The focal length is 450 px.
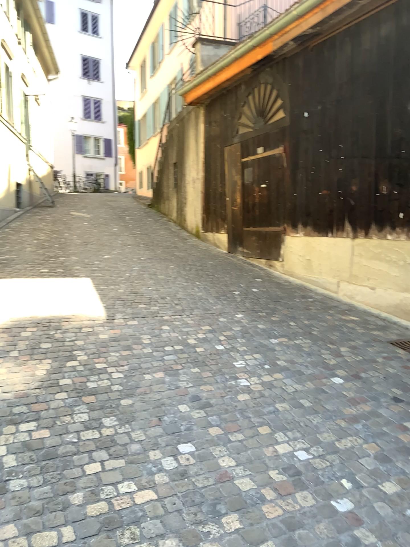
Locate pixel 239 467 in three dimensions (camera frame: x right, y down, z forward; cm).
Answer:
(18, 107, 248)

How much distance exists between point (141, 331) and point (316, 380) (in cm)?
175

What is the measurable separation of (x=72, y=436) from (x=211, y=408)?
93 cm

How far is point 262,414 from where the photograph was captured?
10.0ft

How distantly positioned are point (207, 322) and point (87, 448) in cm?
242

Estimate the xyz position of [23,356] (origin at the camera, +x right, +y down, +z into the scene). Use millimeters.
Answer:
(-1480, 689, 3691)

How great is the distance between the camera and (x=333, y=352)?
4.21 metres

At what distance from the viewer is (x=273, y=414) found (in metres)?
3.07

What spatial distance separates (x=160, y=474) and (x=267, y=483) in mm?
562

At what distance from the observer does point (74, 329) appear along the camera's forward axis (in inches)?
172

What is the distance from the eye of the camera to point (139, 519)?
2.08m

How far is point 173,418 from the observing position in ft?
9.63

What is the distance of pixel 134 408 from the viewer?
119 inches

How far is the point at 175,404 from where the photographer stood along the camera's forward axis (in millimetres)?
3127

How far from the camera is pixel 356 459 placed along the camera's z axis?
2.63 meters

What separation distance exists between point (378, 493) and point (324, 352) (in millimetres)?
1909

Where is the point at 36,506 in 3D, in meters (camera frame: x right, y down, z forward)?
(-0.79, 1.10, 2.13)
